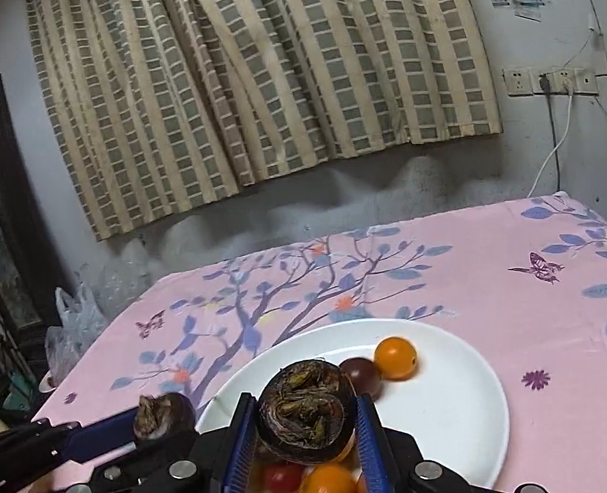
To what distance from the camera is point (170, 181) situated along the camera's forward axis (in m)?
1.039

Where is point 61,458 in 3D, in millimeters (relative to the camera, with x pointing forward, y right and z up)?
(120, -120, -95)

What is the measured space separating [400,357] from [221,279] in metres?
0.438

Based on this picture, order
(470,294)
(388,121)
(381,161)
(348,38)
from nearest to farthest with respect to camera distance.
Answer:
(470,294) < (348,38) < (388,121) < (381,161)

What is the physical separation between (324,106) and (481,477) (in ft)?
3.012

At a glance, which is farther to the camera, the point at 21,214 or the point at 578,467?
the point at 21,214

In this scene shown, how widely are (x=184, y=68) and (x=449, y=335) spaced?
3.086 ft

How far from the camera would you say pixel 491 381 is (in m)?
0.229

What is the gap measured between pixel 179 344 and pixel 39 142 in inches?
54.29

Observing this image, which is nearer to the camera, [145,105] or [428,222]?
[428,222]

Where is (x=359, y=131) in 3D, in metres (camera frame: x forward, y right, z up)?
(0.920, 0.148, 0.316)

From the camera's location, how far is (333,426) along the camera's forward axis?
0.097m

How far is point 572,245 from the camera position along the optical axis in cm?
39.6

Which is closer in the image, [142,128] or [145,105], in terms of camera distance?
[145,105]

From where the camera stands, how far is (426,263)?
0.477 metres

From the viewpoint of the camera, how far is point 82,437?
13.0cm

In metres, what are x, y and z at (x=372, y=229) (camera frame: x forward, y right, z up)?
(0.627, 0.122, 0.033)

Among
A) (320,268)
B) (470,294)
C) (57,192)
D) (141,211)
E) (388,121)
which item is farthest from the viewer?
(57,192)

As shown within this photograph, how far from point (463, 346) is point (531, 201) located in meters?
0.405

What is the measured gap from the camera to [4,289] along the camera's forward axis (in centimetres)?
132.2

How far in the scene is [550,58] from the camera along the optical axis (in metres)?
0.774

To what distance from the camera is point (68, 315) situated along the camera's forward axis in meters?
1.161

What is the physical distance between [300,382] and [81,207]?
60.57 inches
